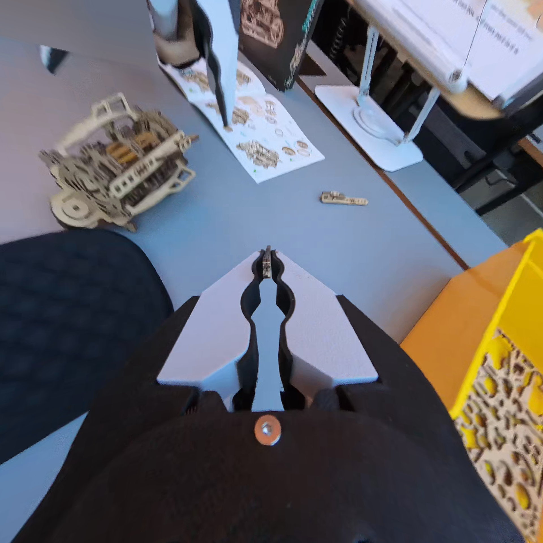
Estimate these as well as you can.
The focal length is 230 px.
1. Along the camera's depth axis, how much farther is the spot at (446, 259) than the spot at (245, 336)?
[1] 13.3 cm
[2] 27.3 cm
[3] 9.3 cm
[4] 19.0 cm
[2] 27.3 cm
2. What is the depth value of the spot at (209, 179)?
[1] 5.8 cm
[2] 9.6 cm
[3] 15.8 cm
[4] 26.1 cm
[4] 26.1 cm
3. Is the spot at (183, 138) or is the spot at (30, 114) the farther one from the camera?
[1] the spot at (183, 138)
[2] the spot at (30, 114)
[2] the spot at (30, 114)
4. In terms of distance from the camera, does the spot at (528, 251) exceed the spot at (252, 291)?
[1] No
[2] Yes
[2] Yes
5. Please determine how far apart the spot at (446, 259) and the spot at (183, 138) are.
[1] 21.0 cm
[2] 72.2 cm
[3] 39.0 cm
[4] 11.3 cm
[3] 39.0 cm
